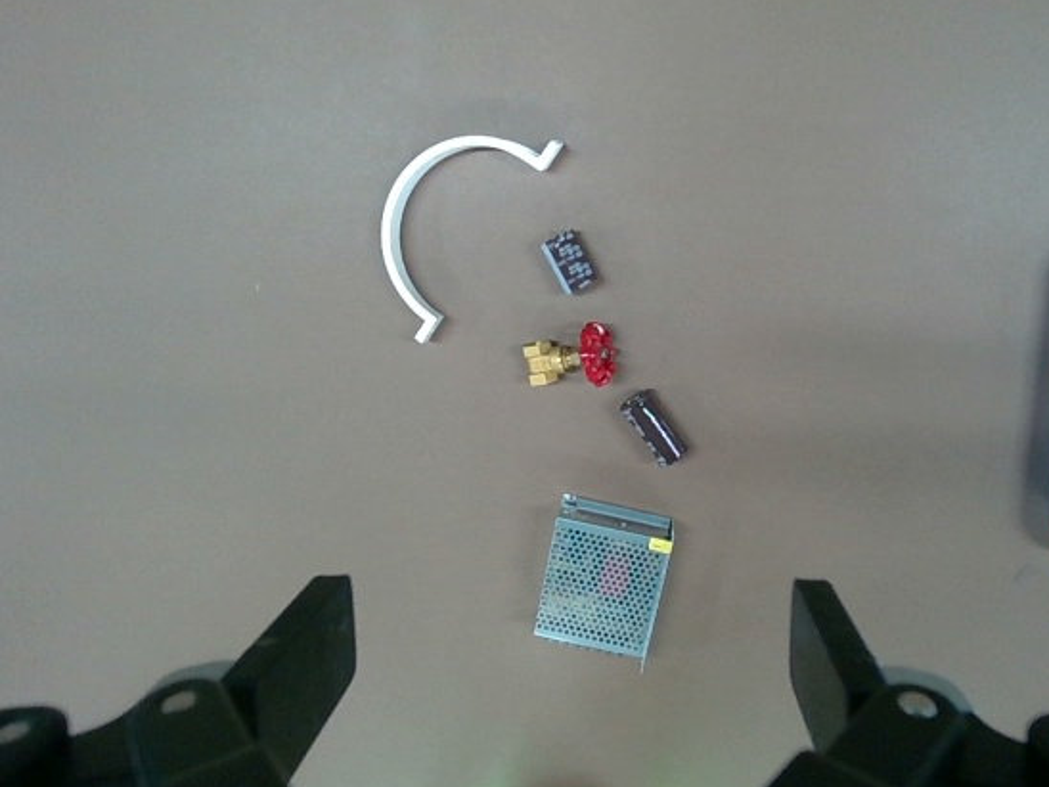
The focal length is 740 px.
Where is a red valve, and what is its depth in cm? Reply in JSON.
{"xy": [598, 351], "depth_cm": 58.5}
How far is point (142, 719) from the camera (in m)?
0.10
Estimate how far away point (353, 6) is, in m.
0.60
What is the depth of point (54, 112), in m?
0.62
